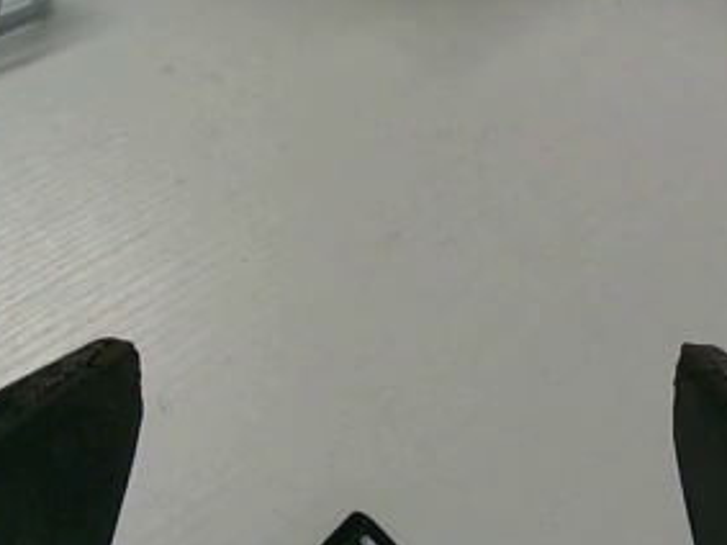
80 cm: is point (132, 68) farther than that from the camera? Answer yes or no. no
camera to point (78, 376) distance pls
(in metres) 0.128 m
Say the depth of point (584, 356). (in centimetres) 39.7 cm
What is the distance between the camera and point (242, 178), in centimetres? 36.8 cm
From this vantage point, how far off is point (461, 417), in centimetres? 37.0 cm
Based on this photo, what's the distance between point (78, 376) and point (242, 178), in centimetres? 24.4 cm
